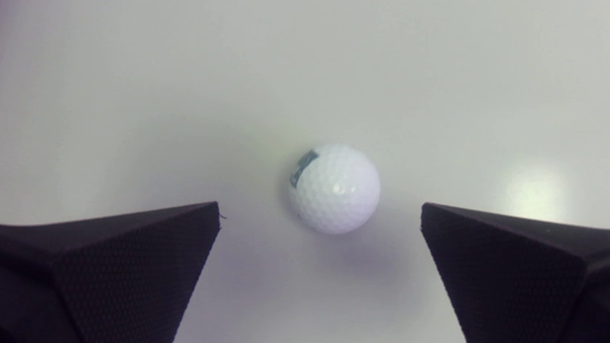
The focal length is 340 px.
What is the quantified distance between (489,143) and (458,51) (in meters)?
0.057

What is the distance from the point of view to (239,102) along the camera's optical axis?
20.7 cm

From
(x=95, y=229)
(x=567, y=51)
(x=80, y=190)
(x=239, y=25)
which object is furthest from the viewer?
(x=80, y=190)

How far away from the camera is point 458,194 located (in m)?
0.166

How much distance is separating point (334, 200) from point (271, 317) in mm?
90

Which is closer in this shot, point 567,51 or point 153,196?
point 567,51

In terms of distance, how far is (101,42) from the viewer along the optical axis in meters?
0.260

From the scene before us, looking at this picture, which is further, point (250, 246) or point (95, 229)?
point (250, 246)

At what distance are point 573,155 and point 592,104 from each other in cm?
3.7

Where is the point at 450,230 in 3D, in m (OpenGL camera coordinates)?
(0.042, -0.018, -0.091)

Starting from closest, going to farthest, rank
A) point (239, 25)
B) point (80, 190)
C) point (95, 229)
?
point (95, 229) → point (239, 25) → point (80, 190)

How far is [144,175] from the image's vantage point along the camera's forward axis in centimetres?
22.1

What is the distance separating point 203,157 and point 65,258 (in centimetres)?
17.0

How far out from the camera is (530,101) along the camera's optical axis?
0.519 feet

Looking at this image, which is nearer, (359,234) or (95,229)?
(95,229)

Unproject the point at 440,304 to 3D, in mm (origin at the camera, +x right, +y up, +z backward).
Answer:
(71, -74, -161)

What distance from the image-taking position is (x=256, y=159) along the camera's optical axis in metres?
0.199

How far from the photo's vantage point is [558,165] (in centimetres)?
15.0

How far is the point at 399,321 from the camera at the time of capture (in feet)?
0.542

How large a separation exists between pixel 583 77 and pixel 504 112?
2.57 inches

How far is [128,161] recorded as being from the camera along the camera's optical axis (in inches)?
8.94

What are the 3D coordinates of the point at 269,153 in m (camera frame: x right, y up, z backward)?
(-0.021, 0.011, -0.197)

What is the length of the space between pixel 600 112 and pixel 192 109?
0.870ft
